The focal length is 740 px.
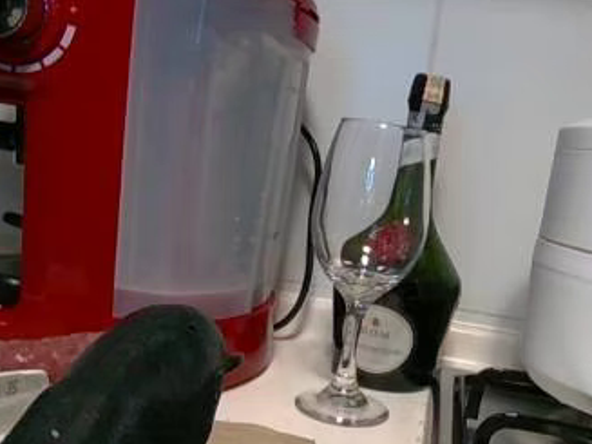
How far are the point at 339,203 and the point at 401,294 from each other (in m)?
0.093

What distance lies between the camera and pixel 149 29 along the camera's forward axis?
1.482 feet

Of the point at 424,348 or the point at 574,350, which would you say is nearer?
the point at 574,350

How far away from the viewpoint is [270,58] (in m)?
0.491

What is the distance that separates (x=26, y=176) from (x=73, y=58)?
0.257 feet

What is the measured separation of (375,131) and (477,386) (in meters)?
0.185

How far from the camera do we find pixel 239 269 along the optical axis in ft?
1.630

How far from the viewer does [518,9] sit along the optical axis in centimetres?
61.3

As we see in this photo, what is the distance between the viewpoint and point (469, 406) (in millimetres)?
478

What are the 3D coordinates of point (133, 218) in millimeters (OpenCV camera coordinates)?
(-98, -1, 462)

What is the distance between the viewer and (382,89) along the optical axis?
2.104ft

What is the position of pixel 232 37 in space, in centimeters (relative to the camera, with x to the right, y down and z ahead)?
(-3.7, -11.1, 46.5)

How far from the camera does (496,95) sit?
0.621 metres

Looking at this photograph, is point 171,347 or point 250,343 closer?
point 171,347

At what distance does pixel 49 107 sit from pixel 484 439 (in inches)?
12.70

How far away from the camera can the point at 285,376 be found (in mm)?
547

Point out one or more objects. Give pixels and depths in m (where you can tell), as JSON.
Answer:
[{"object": "red coffee machine", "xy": [82, 142], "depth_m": 0.464}, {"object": "wine glass", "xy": [366, 260]}]

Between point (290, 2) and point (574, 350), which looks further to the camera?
point (290, 2)
